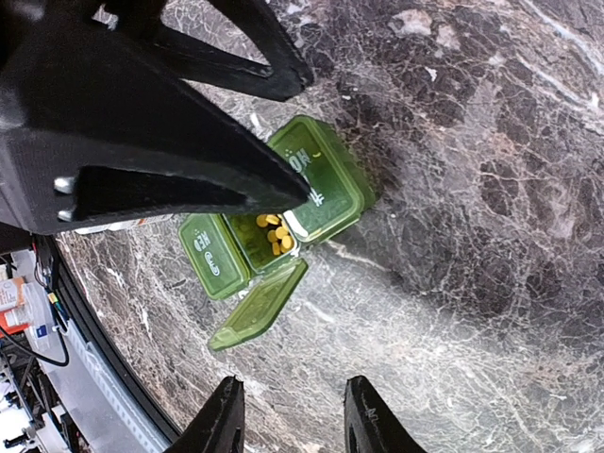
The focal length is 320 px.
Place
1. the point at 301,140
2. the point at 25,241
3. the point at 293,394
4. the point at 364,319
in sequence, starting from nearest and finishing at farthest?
the point at 301,140 → the point at 364,319 → the point at 293,394 → the point at 25,241

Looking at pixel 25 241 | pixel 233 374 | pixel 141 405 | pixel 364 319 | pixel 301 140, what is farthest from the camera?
pixel 25 241

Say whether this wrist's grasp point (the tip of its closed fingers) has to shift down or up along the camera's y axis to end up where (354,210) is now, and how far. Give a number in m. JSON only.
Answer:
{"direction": "up", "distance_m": 0.057}

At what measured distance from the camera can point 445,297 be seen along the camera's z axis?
0.374 feet

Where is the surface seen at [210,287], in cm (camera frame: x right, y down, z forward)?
(-3.8, 2.7, 14.3)

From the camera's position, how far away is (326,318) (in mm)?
144

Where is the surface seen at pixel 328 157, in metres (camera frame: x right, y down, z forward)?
(0.012, -0.023, 0.104)

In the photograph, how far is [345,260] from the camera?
13.4cm

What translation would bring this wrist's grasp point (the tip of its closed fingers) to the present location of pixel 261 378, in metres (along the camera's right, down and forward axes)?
(-0.018, 0.036, 0.079)

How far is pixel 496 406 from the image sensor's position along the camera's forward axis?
0.11 metres

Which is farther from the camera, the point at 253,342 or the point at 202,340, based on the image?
the point at 202,340

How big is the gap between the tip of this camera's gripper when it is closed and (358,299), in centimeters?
5.3

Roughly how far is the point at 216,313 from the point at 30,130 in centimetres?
16.3

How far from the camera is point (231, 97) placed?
150 mm

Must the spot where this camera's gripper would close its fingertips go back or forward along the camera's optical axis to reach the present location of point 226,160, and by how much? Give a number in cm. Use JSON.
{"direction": "back", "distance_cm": 2.9}

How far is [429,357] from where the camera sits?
120 mm

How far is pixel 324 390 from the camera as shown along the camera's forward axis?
0.15m

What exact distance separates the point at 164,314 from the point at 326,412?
12.9cm

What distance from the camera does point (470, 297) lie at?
10.9 centimetres

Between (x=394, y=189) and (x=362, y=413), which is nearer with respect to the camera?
(x=362, y=413)

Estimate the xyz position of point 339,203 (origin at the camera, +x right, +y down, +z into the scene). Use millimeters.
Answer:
(15, -8, 105)

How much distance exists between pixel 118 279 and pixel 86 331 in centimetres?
14.8

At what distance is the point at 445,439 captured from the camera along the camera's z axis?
0.12 m

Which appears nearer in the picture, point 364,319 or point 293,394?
point 364,319

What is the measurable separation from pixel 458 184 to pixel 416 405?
0.10 metres

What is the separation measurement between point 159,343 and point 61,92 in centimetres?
23.1

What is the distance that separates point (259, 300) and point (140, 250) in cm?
14.3
